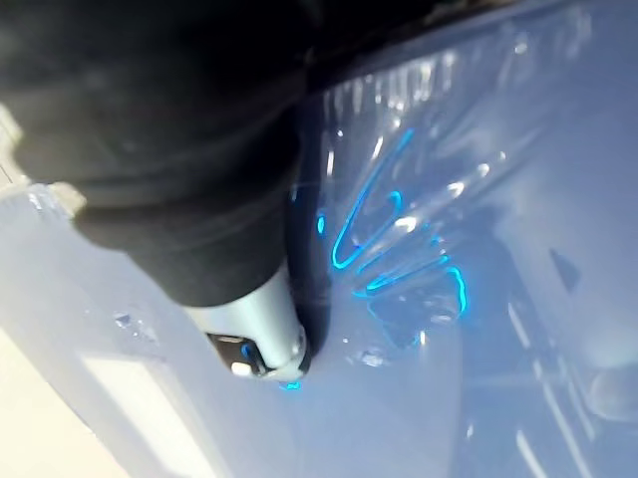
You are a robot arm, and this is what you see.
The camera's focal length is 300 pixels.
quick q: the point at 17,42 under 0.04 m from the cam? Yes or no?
No
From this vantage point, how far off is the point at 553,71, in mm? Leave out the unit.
143
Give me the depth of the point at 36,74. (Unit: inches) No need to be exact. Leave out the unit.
4
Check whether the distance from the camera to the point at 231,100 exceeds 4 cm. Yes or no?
Yes
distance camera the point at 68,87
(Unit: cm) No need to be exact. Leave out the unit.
9
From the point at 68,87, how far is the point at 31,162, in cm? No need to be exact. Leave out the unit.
3
